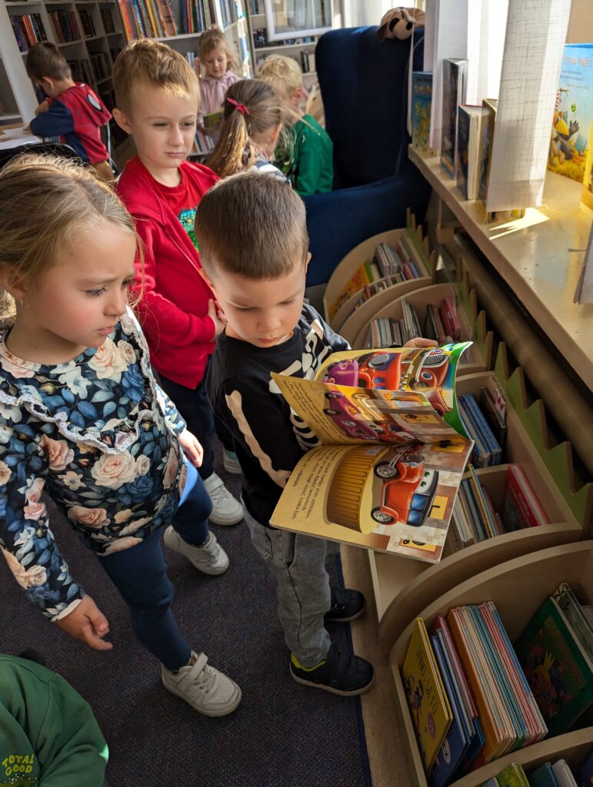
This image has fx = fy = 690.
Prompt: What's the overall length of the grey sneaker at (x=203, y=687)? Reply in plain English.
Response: I make the grey sneaker at (x=203, y=687) about 0.17 metres.

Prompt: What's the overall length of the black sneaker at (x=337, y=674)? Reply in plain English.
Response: I make the black sneaker at (x=337, y=674) about 0.17 metres.

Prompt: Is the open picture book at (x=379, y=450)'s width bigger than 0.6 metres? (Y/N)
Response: N

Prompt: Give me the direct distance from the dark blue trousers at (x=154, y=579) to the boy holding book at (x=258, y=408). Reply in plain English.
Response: About 0.42 metres apart.

